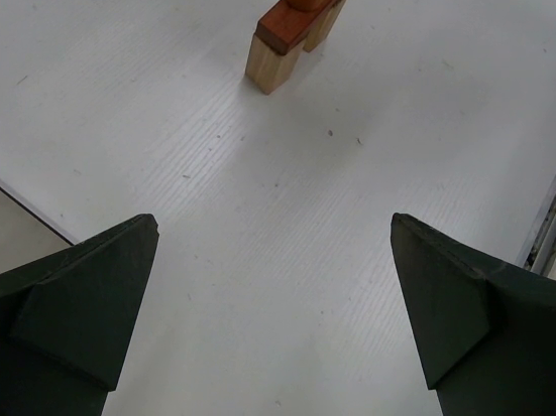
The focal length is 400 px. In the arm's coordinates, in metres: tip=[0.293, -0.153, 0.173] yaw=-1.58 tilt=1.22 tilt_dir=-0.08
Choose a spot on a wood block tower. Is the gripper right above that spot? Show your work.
Wood block tower: at (298, 23)
Where the gripper would land: (236, 267)
Gap right in the picture ≈ 0.032 m
Gap up in the picture ≈ 0.167 m
Picture right, in the arm's axes = (cos(yaw), sin(yaw)) = (cos(-1.58), sin(-1.58)) = (-0.009, -1.000)
Picture up, in the arm's axes = (-sin(yaw), cos(yaw)) = (1.000, -0.009)
Move = gap right × picture right + gap up × picture up = 0.032 × (-0.009, -1.000) + 0.167 × (1.000, -0.009) = (0.167, -0.034) m
Goal = tip + move = (0.293, -0.153) + (0.167, -0.034) = (0.460, -0.187) m
Length of the move = √(0.167² + (-0.034)²) = 0.170 m
Lined up (within 0.02 m)? 0.170 ≥ 0.02, so no
